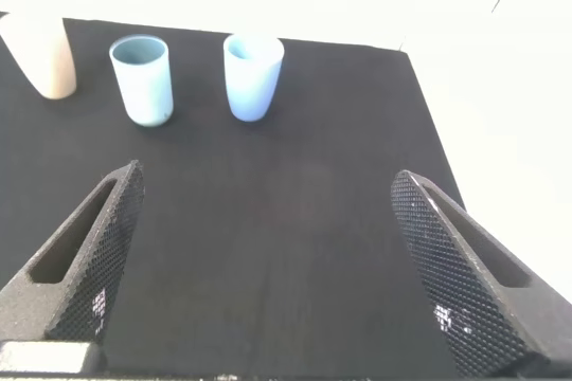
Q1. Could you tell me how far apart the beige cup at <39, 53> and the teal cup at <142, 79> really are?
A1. 15.4 cm

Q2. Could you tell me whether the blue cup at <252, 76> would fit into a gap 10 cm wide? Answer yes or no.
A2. yes

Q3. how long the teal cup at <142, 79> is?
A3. 11.7 cm

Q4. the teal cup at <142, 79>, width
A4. 6.8 cm

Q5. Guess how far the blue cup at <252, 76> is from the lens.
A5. 43.7 cm

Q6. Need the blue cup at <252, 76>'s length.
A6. 11.8 cm

